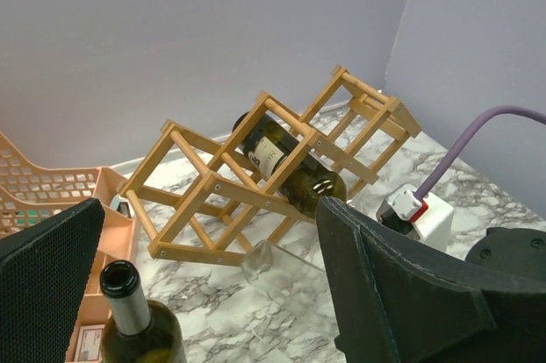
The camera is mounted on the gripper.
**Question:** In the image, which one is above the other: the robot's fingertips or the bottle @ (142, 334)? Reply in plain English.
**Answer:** The robot's fingertips appear above the bottle @ (142, 334) in the image.

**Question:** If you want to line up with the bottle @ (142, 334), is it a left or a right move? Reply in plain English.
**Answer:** I'd say left.

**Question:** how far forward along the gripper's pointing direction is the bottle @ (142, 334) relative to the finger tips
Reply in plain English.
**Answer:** Around 0.9 cm to go.

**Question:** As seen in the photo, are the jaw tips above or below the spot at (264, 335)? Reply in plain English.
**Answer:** In the photo, the jaw tips are above the spot at (264, 335).

